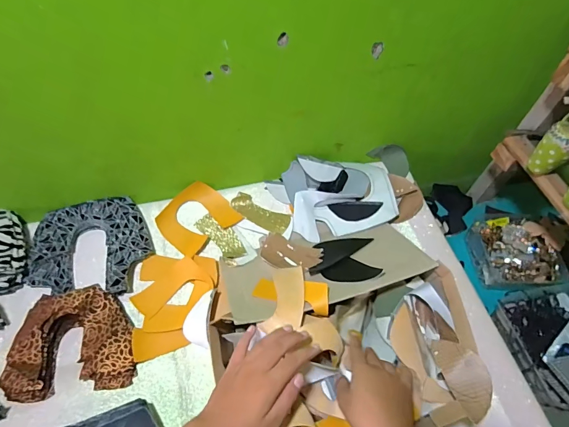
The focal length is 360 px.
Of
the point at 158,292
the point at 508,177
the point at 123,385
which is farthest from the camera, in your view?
the point at 508,177

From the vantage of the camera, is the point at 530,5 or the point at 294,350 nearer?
the point at 294,350

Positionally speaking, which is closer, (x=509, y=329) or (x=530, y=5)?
(x=530, y=5)

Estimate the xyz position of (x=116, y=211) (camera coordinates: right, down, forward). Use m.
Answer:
(-0.308, -0.004, 0.659)

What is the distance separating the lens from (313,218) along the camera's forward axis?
68.3 cm

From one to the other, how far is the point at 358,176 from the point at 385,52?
0.235m

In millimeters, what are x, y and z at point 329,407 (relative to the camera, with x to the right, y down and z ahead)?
(58, 247, 457)

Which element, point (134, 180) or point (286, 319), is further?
point (134, 180)

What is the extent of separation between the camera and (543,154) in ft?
1.977

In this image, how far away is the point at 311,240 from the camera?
2.167 feet

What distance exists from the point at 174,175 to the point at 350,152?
1.185 feet

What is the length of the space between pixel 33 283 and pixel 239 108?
445 millimetres

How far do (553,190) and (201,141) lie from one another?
618mm

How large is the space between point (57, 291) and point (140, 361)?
0.186 meters

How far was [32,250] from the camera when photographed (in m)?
0.613

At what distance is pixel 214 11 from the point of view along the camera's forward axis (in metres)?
0.454

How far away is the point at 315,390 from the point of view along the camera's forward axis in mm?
467

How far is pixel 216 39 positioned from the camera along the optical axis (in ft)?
1.583

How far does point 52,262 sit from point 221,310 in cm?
30.3

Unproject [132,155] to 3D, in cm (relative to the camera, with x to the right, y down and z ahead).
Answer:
(-27.8, -10.7, 65.9)

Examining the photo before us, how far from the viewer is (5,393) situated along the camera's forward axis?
503 mm

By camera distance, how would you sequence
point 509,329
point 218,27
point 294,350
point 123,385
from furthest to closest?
point 509,329 → point 123,385 → point 218,27 → point 294,350

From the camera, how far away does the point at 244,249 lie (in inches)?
25.76
